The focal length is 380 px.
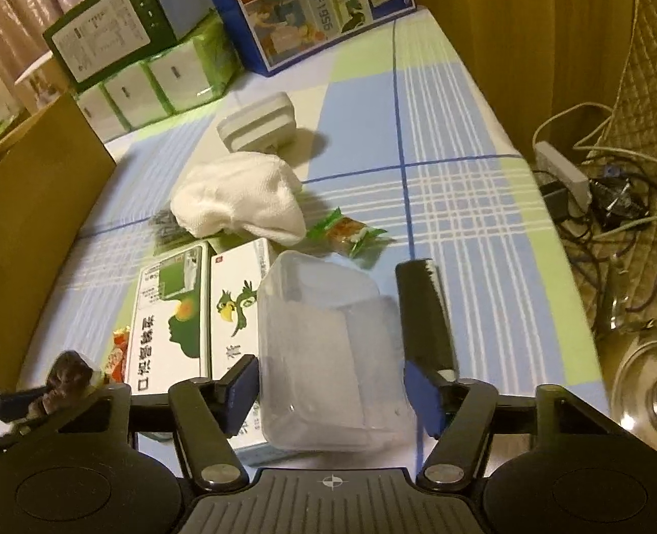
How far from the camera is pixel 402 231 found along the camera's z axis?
241mm

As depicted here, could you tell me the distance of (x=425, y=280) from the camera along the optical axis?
0.659 ft

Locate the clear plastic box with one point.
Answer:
(328, 353)

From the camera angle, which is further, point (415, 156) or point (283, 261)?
point (415, 156)

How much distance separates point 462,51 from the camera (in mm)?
595

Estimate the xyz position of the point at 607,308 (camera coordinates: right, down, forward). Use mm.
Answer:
(313, 46, 345)

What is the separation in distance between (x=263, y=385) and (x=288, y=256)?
0.182 ft

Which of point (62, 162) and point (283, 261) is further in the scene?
point (62, 162)

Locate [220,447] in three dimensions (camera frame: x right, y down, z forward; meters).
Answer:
(-0.021, 0.035, 0.066)

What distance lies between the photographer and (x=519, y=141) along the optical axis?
73.5 cm

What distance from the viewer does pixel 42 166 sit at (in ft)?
1.042

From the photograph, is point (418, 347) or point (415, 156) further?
point (415, 156)

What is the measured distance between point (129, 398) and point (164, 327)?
0.435 ft

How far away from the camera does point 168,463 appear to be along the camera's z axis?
6.92 inches

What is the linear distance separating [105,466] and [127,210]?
0.366m

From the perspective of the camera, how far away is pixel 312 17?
0.437 m

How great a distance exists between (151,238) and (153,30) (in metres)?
0.294

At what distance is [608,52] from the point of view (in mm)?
538
